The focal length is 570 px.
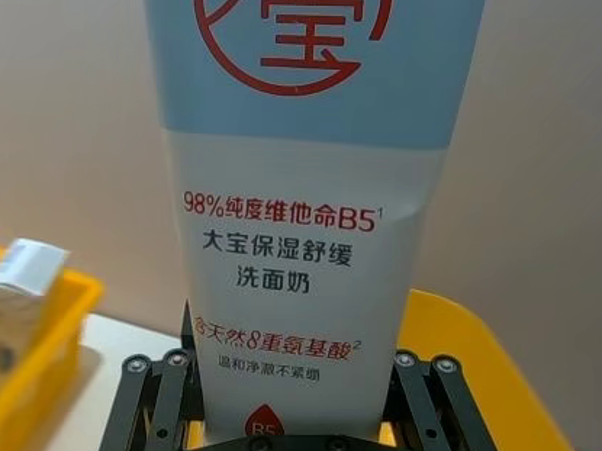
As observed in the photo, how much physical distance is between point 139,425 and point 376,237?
0.253 ft

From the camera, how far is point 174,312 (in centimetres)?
49.3

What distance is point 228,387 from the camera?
133 millimetres

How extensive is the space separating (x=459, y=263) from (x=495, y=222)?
42mm

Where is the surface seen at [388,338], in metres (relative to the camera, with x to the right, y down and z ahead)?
(0.018, 0.024, 0.123)

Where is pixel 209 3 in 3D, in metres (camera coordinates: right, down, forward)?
(-0.014, -0.034, 0.086)

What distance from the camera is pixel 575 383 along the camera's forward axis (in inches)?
19.59

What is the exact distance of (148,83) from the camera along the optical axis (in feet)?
1.387

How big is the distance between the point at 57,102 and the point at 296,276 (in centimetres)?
38.4

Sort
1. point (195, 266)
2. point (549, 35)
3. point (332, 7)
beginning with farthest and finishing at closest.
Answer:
point (549, 35), point (195, 266), point (332, 7)

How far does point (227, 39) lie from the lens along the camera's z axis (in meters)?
0.088

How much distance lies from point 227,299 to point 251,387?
0.026 metres

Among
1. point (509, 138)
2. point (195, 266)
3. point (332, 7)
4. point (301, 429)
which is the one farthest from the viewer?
point (509, 138)

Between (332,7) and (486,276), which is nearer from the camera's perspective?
(332,7)

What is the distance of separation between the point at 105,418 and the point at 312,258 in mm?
336

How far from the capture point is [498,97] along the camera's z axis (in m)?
0.418

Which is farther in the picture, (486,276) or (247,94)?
(486,276)

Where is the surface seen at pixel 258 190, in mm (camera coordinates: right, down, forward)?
(-8, -6, 104)

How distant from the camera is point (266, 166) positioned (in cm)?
10.1

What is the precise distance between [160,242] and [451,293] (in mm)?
242

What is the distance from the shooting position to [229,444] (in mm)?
122

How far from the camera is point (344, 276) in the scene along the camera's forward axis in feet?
0.372

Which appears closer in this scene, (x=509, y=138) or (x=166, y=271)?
(x=509, y=138)
